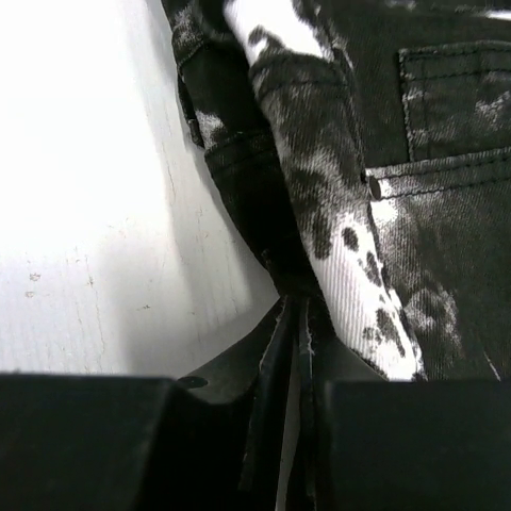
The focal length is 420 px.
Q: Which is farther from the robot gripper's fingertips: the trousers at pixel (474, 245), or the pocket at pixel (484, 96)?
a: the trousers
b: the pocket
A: b
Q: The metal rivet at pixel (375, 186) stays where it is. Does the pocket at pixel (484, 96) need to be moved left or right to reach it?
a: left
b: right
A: a
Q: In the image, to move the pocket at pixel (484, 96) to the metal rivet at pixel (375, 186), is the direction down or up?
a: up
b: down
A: b
